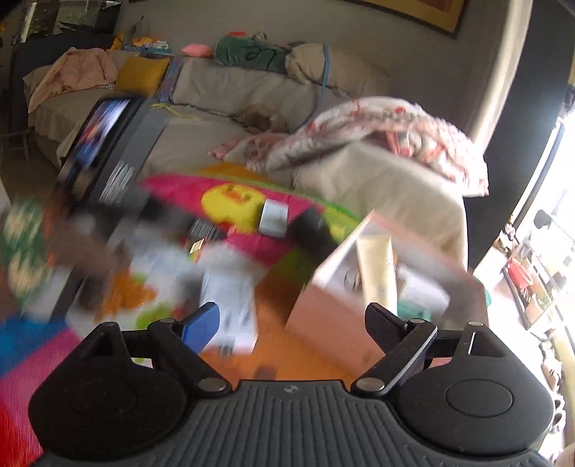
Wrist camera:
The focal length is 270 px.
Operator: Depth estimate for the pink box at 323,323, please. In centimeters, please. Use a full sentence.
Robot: From the lens, the pink box at 323,323 is about 21.9cm away.
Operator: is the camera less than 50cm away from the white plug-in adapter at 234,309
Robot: yep
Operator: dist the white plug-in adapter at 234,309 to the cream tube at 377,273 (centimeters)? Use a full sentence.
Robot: The direct distance between the white plug-in adapter at 234,309 and the cream tube at 377,273 works out to 17.0cm.
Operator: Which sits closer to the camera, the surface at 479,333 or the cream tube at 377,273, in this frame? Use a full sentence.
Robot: Of the surface at 479,333 and the cream tube at 377,273, the one in front from the camera's view is the surface at 479,333.
